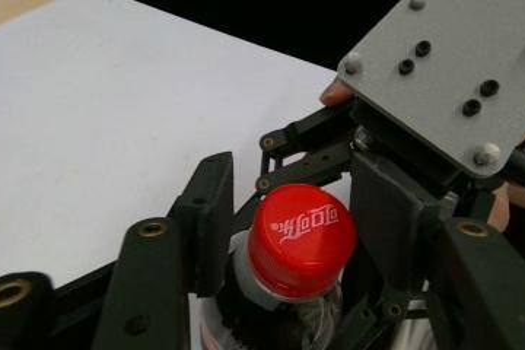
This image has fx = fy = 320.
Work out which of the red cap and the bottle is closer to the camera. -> The red cap, by the look of it.
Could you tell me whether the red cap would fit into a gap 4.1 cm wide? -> Yes
